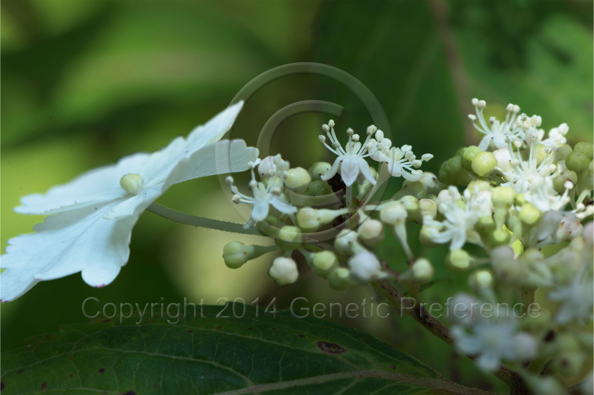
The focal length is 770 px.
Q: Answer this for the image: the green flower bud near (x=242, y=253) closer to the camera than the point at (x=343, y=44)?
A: Yes.
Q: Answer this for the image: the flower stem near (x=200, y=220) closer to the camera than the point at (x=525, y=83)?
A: Yes.
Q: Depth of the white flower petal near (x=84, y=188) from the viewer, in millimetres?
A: 76mm.
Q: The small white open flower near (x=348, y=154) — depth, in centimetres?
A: 7.0cm.
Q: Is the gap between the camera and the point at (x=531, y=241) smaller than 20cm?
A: Yes.
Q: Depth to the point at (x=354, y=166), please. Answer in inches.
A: 2.7in.
